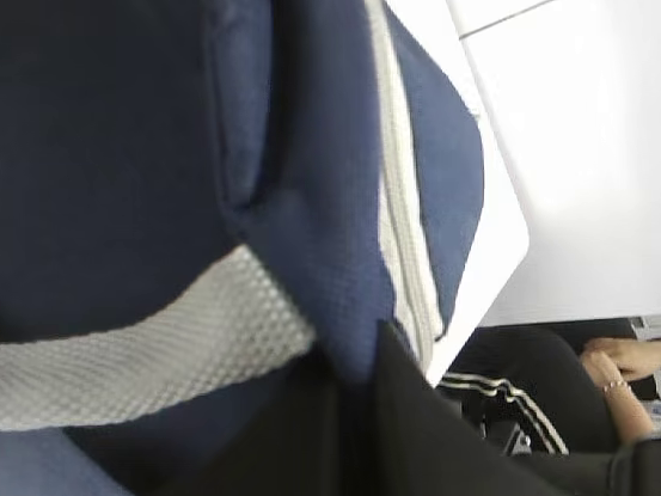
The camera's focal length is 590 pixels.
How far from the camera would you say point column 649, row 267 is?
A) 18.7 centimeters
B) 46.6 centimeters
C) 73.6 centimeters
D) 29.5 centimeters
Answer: C) 73.6 centimeters
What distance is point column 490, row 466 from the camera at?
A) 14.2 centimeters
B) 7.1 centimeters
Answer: B) 7.1 centimeters
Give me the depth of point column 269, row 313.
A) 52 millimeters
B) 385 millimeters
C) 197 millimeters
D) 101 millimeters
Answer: D) 101 millimeters
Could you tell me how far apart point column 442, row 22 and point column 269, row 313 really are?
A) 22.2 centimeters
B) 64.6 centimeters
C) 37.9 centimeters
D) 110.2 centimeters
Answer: B) 64.6 centimeters
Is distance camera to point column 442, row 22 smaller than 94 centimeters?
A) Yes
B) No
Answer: A) Yes
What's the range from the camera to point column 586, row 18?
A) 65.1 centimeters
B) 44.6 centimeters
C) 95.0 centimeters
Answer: A) 65.1 centimeters
